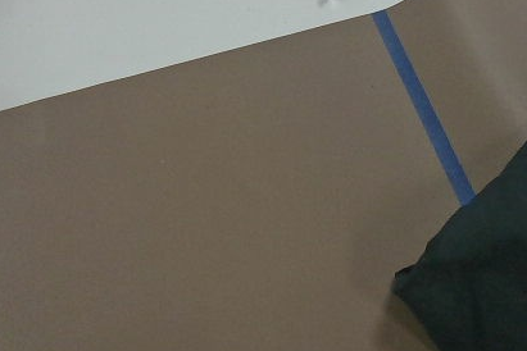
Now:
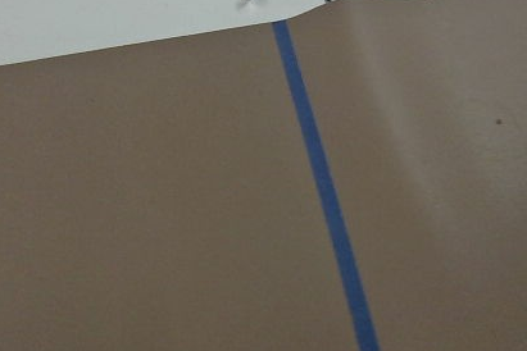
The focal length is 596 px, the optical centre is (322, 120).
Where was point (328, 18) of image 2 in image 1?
[431, 3]
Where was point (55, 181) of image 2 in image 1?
[183, 191]
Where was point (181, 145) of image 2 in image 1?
[301, 145]
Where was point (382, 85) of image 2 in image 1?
[497, 66]
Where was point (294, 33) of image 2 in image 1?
[396, 23]
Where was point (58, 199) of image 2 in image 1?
[188, 208]
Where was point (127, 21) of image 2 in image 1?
[212, 28]
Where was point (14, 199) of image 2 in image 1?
[146, 211]
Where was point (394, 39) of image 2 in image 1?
[501, 18]
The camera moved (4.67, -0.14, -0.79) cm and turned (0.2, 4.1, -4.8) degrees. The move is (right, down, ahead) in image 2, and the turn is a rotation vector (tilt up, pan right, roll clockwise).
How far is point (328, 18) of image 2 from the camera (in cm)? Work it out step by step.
Same point in image 1: (431, 3)
Lens distortion: small
With the camera's turn undone = (431, 3) rotated by (-0.2, -4.1, 4.8) degrees = (397, 14)
Shift in x = 397 - 328 = 69 px
Pixels from centre = 397 - 322 = 75 px
Depth = (focal length · move right - pixels from centre · move ahead) / shift = (596 · 4.67 - 75 · (-0.79)) / 69 = (2783.32 - (-59.25)) / 69 = 2842.57 / 69 = 41.2 cm
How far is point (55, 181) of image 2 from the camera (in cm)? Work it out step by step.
Same point in image 1: (183, 191)
Lens distortion: small
With the camera's turn undone = (183, 191) rotated by (-0.2, -4.1, 4.8) degrees = (131, 181)
Shift in x = 131 - 55 = 76 px
Pixels from centre = 131 - 322 = -191 px
Depth = (focal length · move right - pixels from centre · move ahead) / shift = (596 · 4.67 - (-191) · (-0.79)) / 76 = (2783.32 - 150.89) / 76 = 2632.43 / 76 = 34.6 cm
